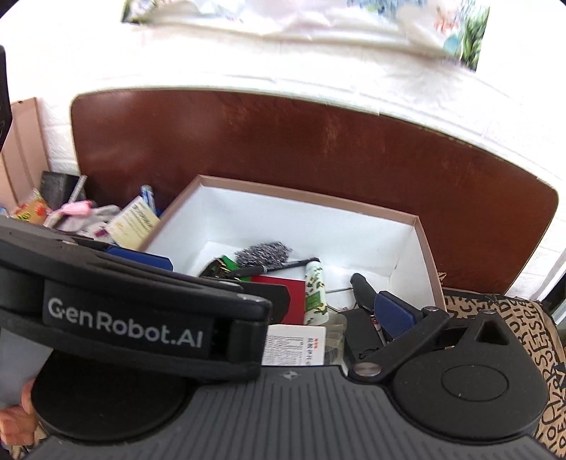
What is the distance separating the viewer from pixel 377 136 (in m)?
0.289

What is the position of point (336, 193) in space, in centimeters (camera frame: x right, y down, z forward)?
(6.0, -4.7, 33.9)

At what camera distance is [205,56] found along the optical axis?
0.279 metres

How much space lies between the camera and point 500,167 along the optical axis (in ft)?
0.892

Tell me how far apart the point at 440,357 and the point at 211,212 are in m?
0.360

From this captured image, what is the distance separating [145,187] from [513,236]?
60.1 centimetres

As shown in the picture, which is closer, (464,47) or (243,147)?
(464,47)

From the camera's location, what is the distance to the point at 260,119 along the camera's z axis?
0.300 metres

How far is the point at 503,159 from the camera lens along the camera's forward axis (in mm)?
266

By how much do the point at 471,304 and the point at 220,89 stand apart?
498 mm

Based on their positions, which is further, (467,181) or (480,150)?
(467,181)

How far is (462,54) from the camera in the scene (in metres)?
0.193

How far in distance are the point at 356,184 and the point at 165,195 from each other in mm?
284

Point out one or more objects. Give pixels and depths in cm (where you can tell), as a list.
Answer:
- pink-rimmed white box (304, 193): 33.6 cm
- floral tube (315, 293): 33.1 cm
- steel scourer (263, 252): 36.1 cm
- white leaflet box (297, 345): 24.0 cm
- yellow medicine carton (132, 221): 29.9 cm
- leopard-print cloth (509, 318)

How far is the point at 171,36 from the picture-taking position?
0.260m

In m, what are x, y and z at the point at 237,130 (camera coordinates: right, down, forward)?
(-0.066, -0.124, 0.311)

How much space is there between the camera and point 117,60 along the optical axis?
0.278 m

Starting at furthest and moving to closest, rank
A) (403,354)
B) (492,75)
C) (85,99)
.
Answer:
1. (85,99)
2. (492,75)
3. (403,354)
